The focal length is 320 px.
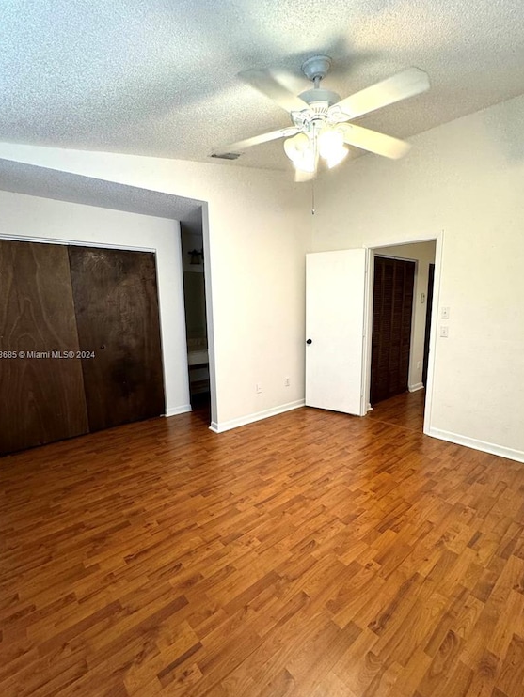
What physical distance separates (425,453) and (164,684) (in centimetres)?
248

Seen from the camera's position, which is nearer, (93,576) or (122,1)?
(122,1)

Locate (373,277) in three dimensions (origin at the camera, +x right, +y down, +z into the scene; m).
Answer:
(1.32, -0.83, 3.78)

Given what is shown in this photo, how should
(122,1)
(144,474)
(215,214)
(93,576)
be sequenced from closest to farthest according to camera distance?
1. (122,1)
2. (93,576)
3. (144,474)
4. (215,214)

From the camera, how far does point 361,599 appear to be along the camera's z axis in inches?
58.0

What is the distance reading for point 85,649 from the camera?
52.2 inches

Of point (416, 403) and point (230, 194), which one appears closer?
point (230, 194)

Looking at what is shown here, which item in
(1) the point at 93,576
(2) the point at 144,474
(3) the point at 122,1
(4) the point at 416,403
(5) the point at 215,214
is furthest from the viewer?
(4) the point at 416,403

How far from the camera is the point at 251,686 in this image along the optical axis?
116 centimetres

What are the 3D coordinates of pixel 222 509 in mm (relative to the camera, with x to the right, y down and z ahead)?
(-262, 1094, 2185)

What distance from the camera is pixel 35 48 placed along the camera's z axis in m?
1.51

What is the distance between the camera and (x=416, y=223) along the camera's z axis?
309 centimetres

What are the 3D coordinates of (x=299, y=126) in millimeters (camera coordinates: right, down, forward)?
(215, -1239, 1831)

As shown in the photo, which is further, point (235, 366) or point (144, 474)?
point (235, 366)

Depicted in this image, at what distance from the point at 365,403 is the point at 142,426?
2.60 meters

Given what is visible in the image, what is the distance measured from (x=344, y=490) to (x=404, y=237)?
2.45m

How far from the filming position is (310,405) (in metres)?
4.16

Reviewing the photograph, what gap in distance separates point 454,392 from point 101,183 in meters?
3.60

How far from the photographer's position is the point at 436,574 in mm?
1583

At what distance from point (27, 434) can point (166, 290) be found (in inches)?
80.4

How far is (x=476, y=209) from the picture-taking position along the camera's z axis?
106 inches

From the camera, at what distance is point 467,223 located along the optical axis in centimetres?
276

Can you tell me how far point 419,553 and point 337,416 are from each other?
2.11m
